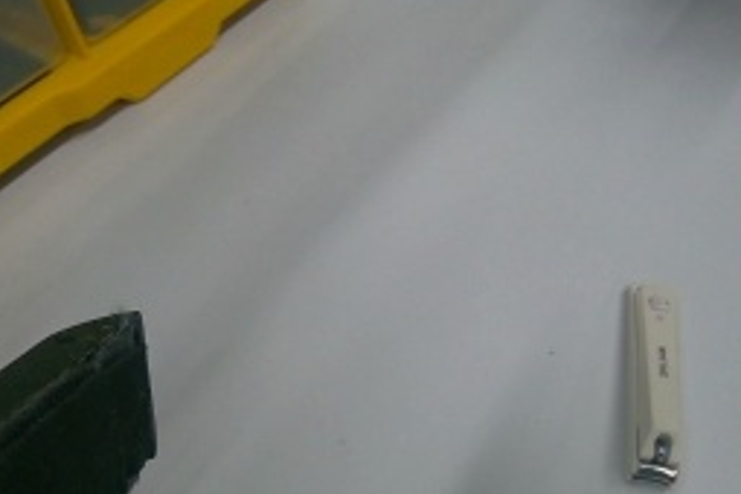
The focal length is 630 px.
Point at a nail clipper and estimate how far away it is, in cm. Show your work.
Position in the image: (655, 382)
Edge pixels: (627, 384), (679, 383)
Apparent size = sqrt((679 - 627)^2 + (384 - 383)^2) = 52 px
Real size ≈ 1.5 cm
Depth = focal length * real size / apparent size = 630 * 1.5 / 52 = 18.2 cm
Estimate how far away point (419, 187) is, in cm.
25.0
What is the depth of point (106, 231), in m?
0.23
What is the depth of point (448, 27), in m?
0.31
